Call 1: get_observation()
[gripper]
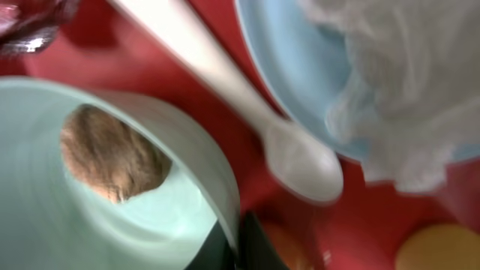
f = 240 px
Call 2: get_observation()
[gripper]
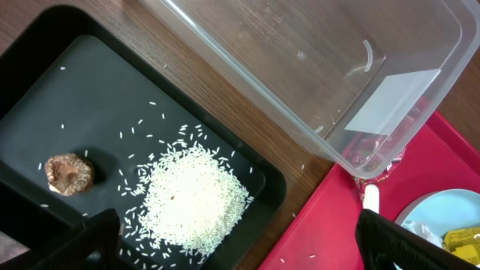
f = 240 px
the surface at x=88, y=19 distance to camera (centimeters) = 22.6
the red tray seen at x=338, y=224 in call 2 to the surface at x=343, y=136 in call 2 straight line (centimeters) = 11.7
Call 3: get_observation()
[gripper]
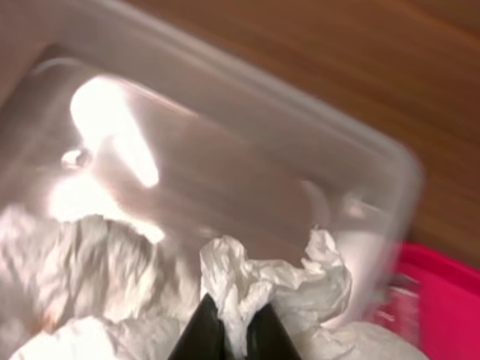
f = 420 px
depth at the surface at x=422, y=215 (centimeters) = 34.5
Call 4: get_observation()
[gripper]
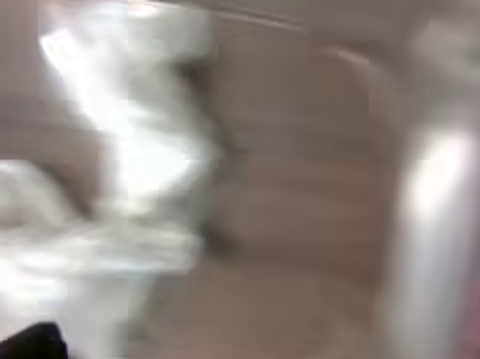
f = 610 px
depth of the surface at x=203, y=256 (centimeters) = 27.9
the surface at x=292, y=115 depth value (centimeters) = 27.0
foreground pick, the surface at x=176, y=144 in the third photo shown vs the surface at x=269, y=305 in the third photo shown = surface at x=269, y=305 in the third photo shown
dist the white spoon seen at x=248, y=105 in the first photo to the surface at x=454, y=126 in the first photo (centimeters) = 10.6
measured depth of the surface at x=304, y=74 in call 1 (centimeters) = 11.9
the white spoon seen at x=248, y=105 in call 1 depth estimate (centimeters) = 12.3
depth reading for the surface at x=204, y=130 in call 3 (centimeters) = 35.2
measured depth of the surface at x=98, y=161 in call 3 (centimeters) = 34.3
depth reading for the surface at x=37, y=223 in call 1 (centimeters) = 11.7
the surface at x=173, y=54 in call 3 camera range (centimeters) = 36.7
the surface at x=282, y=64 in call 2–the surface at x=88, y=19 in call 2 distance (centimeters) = 20.2
